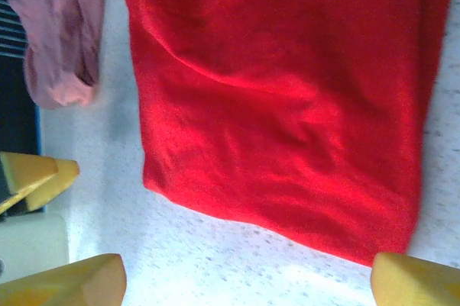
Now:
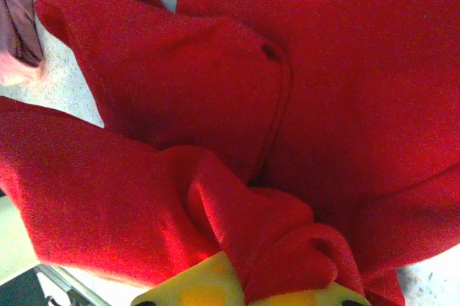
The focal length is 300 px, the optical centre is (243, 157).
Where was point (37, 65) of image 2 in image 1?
[92, 85]
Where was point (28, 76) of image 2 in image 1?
[84, 94]
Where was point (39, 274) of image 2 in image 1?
hidden
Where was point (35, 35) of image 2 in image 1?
[96, 63]
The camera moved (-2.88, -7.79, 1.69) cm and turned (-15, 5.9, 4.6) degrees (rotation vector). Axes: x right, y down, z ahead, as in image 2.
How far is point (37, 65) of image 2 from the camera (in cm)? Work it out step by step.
Match in image 1: (92, 85)
Lens distortion: small
Corrected for the turn = (92, 85) rotated by (15, -5.9, -4.6) degrees = (22, 3)
Disparity in y = 3 − 65 = -62 px
Pixels from centre = 3 − 157 = -154 px
Depth = (focal length × move down − pixels from centre × move ahead) ÷ disparity = (300 × (-7.79) − (-154) × 1.69) ÷ (-62) = (-2337 − (-260.26)) ÷ (-62) = -2076.74 ÷ (-62) = 33.5 cm
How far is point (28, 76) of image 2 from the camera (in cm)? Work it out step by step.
Match in image 1: (84, 94)
Lens distortion: small
Corrected for the turn = (84, 94) rotated by (15, -5.9, -4.6) degrees = (15, 15)
Disparity in y = 15 − 76 = -61 px
Pixels from centre = 15 − 157 = -142 px
Depth = (focal length × move down − pixels from centre × move ahead) ÷ disparity = (300 × (-7.79) − (-142) × 1.69) ÷ (-61) = (-2337 − (-239.98)) ÷ (-61) = -2097.02 ÷ (-61) = 34.4 cm
